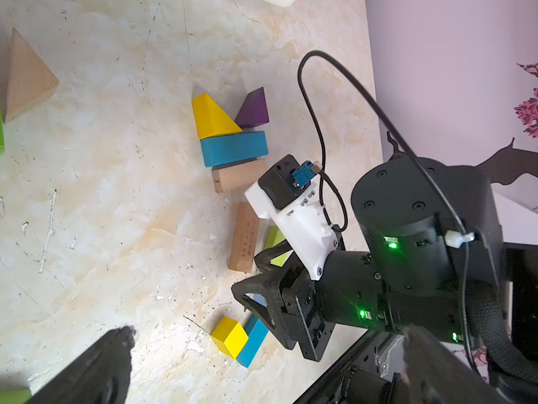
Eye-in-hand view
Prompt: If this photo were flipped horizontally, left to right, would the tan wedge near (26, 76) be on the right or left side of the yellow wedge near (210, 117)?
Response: Right.

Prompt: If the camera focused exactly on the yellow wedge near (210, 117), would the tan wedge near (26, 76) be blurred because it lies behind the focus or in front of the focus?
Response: In front of the focus.

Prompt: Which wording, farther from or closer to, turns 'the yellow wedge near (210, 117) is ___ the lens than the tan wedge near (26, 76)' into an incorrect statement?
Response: Closer to.

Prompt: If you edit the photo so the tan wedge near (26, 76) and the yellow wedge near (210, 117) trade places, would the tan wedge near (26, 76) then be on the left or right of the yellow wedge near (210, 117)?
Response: Right.

